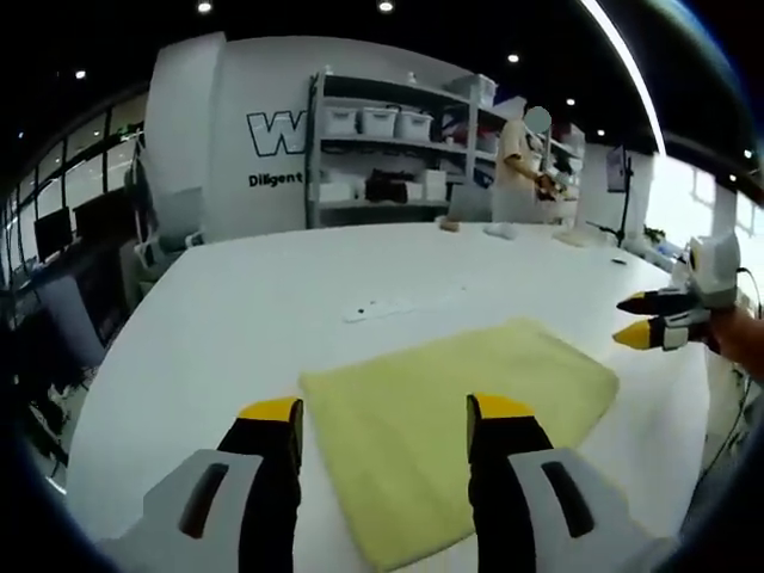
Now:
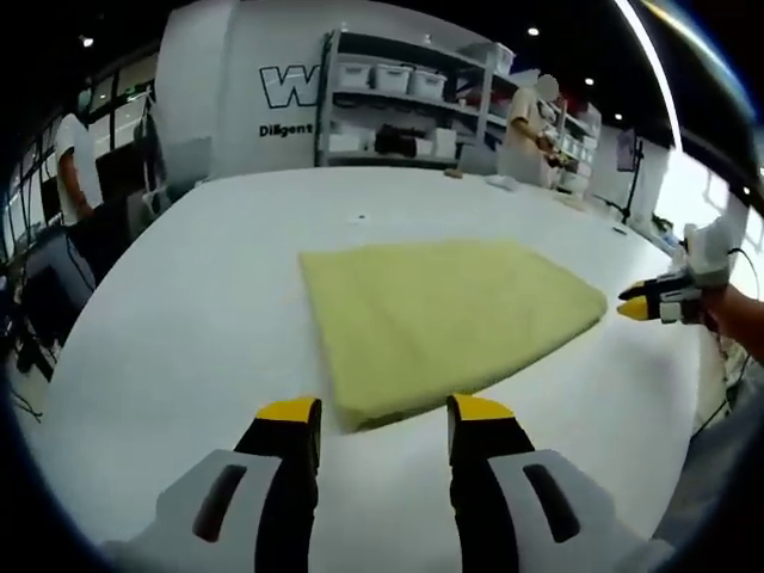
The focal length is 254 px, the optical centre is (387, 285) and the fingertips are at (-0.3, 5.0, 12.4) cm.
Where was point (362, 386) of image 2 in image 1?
[381, 538]
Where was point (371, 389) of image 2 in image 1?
[389, 540]
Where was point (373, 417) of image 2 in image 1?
[393, 564]
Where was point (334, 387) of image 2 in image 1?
[356, 538]
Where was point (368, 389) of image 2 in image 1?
[387, 541]
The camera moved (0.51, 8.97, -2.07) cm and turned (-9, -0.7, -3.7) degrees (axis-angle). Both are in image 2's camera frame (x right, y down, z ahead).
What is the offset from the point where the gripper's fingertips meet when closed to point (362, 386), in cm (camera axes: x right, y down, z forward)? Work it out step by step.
Match in image 1: (381, 538)
Lens distortion: too large to triangulate
Depth by eye ≈ 15.7 cm
Right of the camera ≈ -1.7 cm
Down from the camera ≈ 6.6 cm
Offset = (right, down, depth) - fingertips = (-1.7, 6.6, 15.7) - (-0.3, 5.0, 12.4) = (-1.4, 1.6, 3.3) cm
Between the fingers? no
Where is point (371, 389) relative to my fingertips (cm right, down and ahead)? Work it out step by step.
Match in image 1: (389, 540)
Lens distortion: too large to triangulate
Depth by eye ≈ 15.6 cm
Right of the camera ≈ -1.1 cm
Down from the camera ≈ 6.8 cm
Offset = (right, down, depth) - fingertips = (-1.1, 6.8, 15.6) - (-0.3, 5.0, 12.4) = (-0.8, 1.8, 3.2) cm
Between the fingers? no
